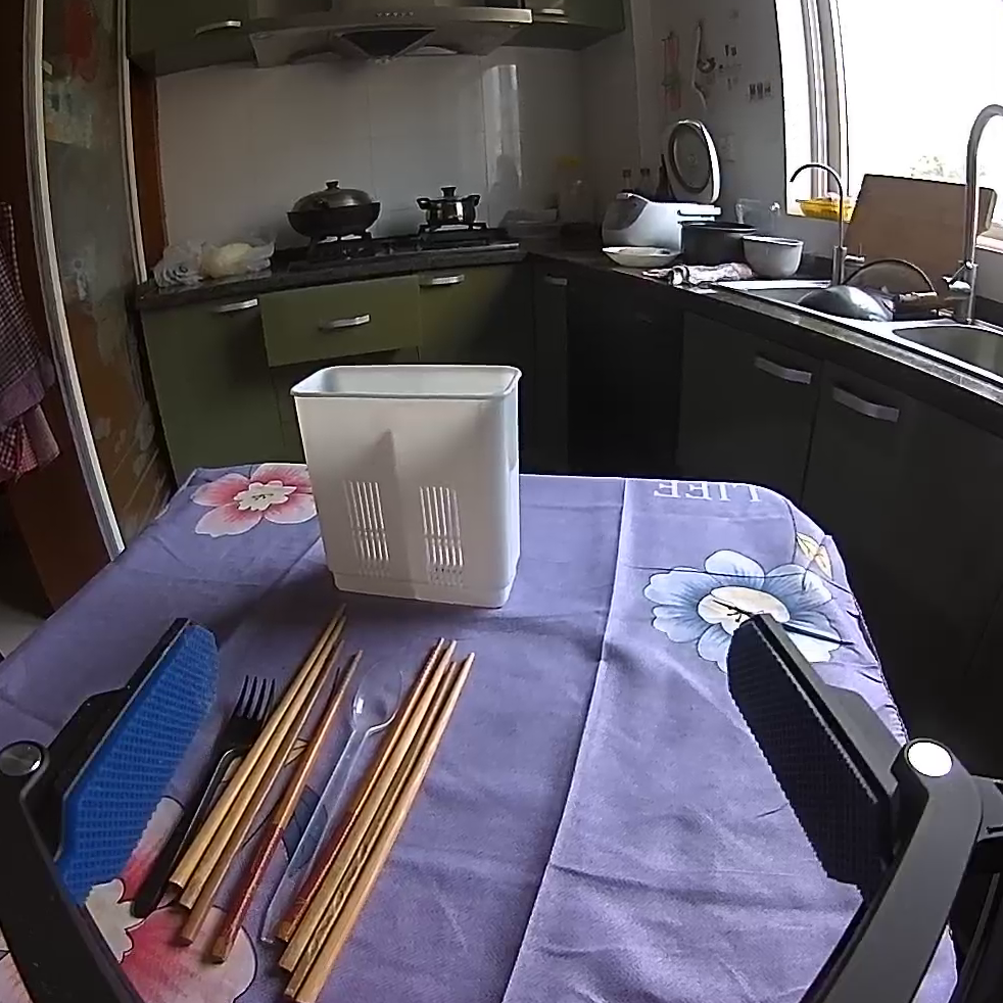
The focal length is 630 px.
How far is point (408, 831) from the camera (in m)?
0.267
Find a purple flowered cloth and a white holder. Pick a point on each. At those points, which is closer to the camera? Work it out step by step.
Purple flowered cloth: at (571, 852), depth ≈ 24.8 cm
White holder: at (414, 481), depth ≈ 39.8 cm
Comparison: 24.8 < 39.8
Closer: purple flowered cloth
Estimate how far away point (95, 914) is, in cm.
20.3
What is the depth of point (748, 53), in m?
1.443
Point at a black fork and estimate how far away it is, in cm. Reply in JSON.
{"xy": [225, 761], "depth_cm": 30.6}
